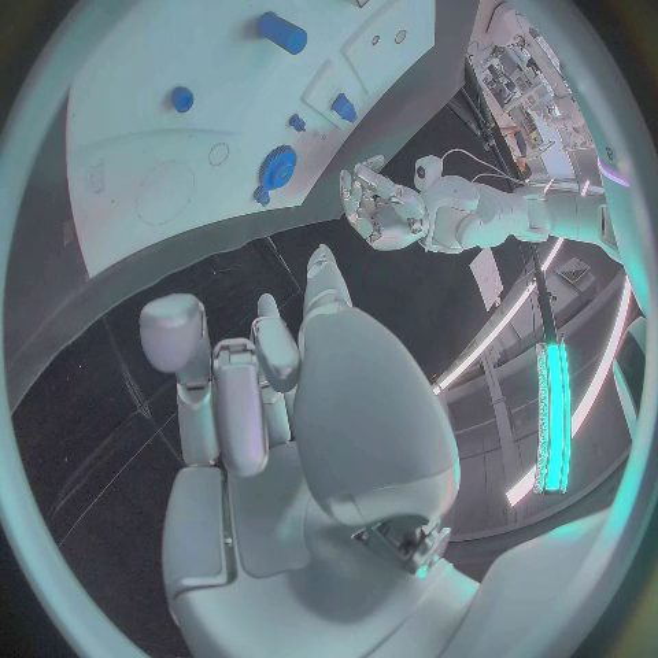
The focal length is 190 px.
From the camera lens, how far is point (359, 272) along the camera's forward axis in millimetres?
1027

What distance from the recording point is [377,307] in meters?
1.058

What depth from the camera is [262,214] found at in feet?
1.024

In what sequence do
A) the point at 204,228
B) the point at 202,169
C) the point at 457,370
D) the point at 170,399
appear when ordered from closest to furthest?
the point at 202,169, the point at 204,228, the point at 170,399, the point at 457,370

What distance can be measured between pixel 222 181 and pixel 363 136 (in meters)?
0.323

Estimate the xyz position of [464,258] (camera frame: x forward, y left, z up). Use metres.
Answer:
(0.937, -0.886, 0.355)

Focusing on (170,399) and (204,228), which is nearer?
(204,228)

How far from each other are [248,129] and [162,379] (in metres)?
0.674

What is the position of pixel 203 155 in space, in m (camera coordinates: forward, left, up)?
(0.127, 0.117, 0.135)

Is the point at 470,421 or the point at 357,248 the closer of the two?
the point at 357,248

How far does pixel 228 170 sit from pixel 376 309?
98.7 cm

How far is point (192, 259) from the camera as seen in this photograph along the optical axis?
0.241 metres

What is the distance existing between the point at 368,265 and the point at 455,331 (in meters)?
0.687

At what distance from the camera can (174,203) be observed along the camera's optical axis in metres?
0.140

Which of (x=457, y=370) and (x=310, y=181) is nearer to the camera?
(x=310, y=181)

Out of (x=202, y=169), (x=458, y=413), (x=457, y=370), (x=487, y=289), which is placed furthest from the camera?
(x=458, y=413)

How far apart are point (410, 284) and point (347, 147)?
842 mm

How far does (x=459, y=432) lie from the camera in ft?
7.519

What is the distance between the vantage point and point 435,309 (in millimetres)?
1026

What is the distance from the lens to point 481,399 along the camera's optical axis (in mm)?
2244

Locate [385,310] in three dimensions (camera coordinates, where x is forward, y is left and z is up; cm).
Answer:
(105.8, -37.0, 8.7)

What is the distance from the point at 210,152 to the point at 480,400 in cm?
354.9

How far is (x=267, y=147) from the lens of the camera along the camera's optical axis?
0.185 metres
